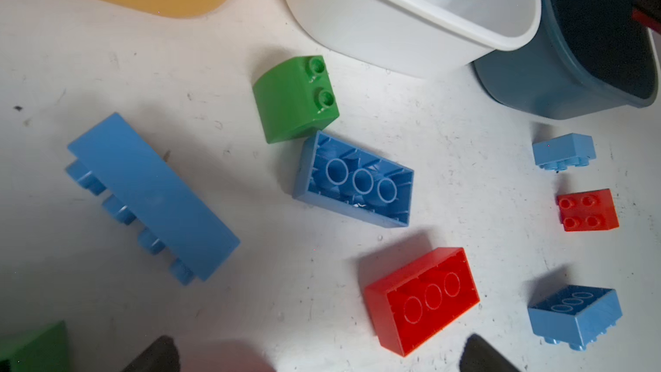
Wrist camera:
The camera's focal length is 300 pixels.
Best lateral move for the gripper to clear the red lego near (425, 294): left.
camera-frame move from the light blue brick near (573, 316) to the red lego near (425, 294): 12 cm to the left, 3 cm up and 4 cm back
